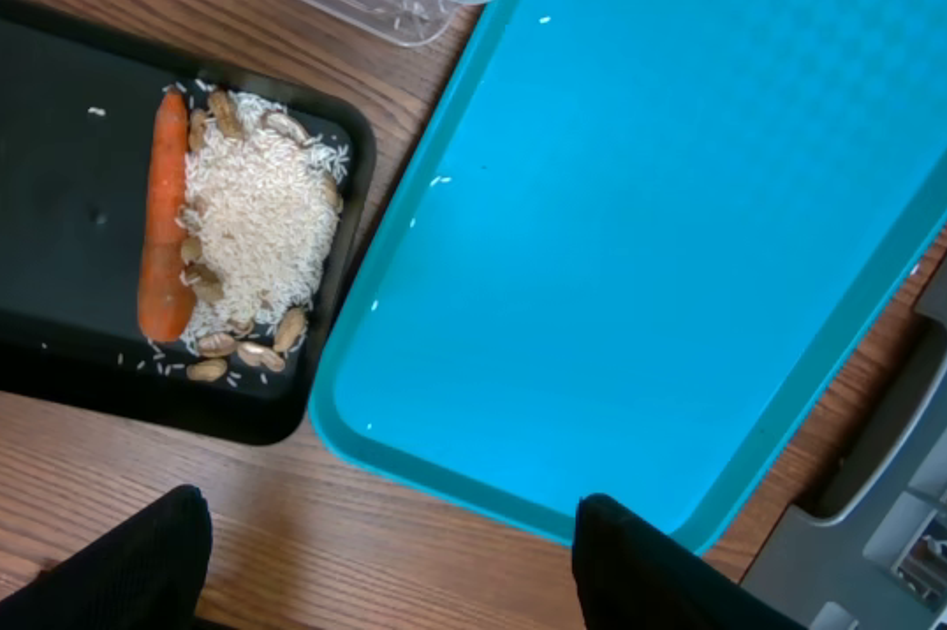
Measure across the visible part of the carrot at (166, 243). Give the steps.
Real size ≈ 12.5 cm
Edge pixels: (166, 94), (166, 340)
Size in the image = 340 - 94 = 246 px
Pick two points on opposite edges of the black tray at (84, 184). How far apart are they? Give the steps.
Real size ≈ 19.9 cm
Edge pixels: (39, 396), (117, 32)
Size in the image = √((117 - 39)² + (396 - 32)²) = 372 px
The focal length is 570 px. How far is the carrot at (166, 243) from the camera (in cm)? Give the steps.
Distance from the camera = focal length × real size / size in the image = 570 × 12.5 / 246 = 29.0 cm
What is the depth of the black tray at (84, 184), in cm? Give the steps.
Distance from the camera = focal length × real size / size in the image = 570 × 19.9 / 372 = 30.5 cm
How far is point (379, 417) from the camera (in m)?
0.355
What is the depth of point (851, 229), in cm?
34.8
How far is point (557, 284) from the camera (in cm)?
34.1
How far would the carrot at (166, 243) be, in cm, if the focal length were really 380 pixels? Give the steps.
Distance from the camera = focal length × real size / size in the image = 380 × 12.5 / 246 = 19.3 cm
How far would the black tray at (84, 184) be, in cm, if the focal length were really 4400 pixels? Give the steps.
Distance from the camera = focal length × real size / size in the image = 4400 × 19.9 / 372 = 235.4 cm
